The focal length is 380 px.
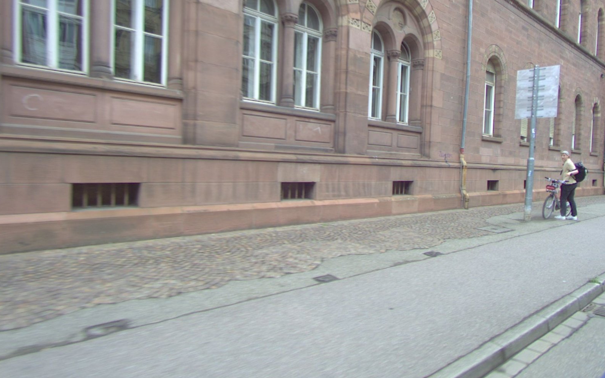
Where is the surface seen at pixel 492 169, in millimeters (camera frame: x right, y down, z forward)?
(6607, -657, 12906)

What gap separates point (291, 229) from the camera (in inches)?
277

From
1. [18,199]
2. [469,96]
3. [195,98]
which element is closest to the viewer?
[18,199]

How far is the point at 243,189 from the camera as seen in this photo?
7.00 metres

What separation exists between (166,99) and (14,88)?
1.98 meters

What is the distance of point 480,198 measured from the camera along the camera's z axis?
40.5 feet

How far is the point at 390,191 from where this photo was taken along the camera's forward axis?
9.58 meters

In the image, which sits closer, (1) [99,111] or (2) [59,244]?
(2) [59,244]

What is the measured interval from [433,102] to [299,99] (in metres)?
4.37

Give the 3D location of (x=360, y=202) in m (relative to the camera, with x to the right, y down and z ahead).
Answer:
(1.36, 0.29, 8.82)

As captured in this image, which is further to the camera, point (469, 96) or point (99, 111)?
point (469, 96)

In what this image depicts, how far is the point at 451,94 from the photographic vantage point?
11250 mm

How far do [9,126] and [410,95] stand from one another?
9248 mm

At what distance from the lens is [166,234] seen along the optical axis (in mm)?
6109

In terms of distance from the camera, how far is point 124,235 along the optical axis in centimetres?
574

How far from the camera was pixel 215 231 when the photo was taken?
662 cm

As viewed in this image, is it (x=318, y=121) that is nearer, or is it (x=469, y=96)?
(x=318, y=121)

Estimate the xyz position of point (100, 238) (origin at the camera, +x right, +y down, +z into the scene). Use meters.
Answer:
(-2.86, 0.68, 5.55)

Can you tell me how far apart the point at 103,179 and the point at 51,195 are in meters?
0.65

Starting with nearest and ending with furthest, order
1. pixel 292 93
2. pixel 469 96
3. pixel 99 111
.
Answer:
pixel 99 111 → pixel 292 93 → pixel 469 96

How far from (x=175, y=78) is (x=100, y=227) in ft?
8.66

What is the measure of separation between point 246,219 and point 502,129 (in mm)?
10869

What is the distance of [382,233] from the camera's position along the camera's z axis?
277 inches
